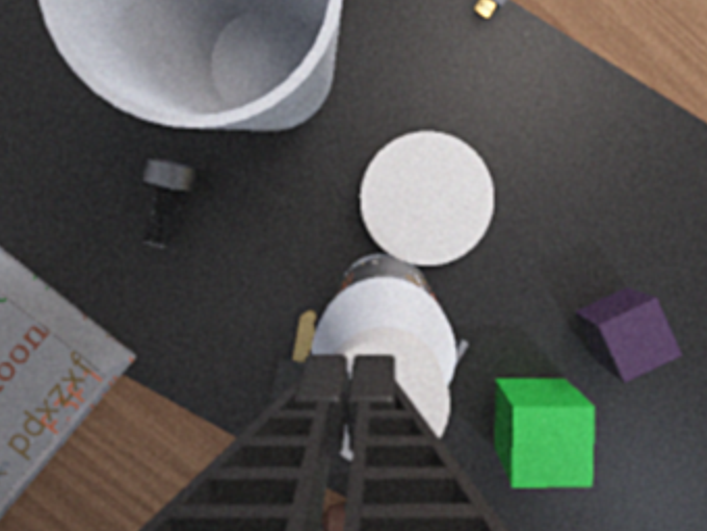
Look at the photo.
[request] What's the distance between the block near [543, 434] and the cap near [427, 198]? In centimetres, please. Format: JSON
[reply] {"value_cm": 10.9}
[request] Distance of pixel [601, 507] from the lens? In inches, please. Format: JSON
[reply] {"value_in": 9.9}
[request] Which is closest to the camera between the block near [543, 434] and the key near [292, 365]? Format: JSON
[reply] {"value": "block"}
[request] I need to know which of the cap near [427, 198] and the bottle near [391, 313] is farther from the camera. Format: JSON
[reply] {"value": "cap"}
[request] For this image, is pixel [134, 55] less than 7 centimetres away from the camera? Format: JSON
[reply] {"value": false}
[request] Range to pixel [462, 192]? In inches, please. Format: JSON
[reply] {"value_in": 8.8}
